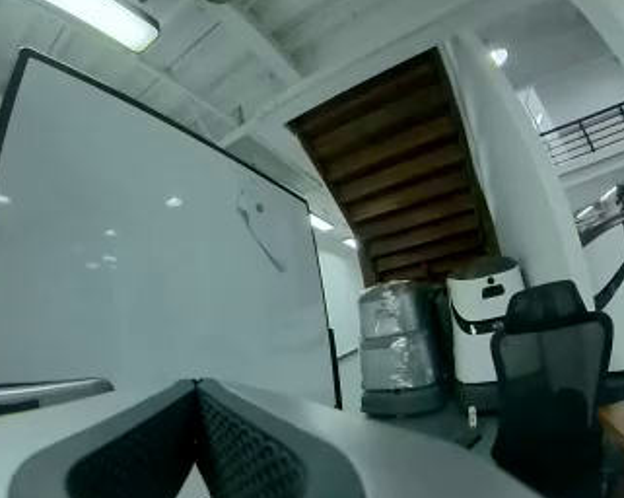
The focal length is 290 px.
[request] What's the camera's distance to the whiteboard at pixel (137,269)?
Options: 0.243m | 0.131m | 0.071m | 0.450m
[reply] 0.450m
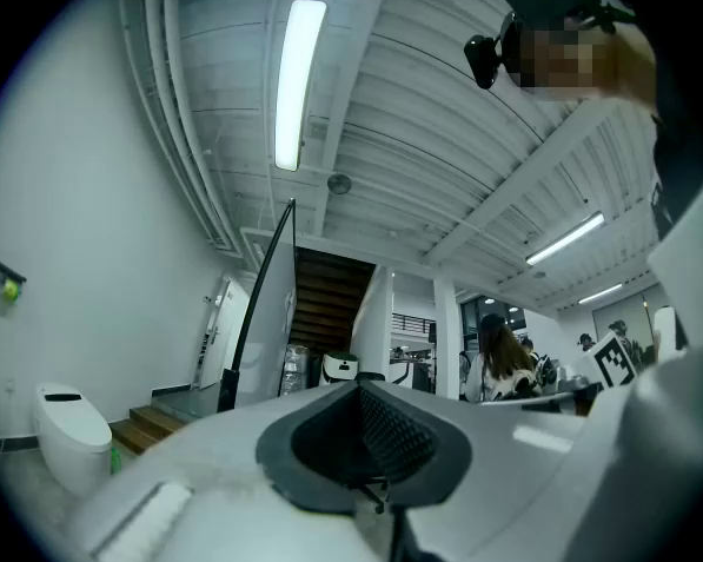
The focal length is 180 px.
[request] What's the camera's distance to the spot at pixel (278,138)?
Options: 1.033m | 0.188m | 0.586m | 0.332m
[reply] 1.033m
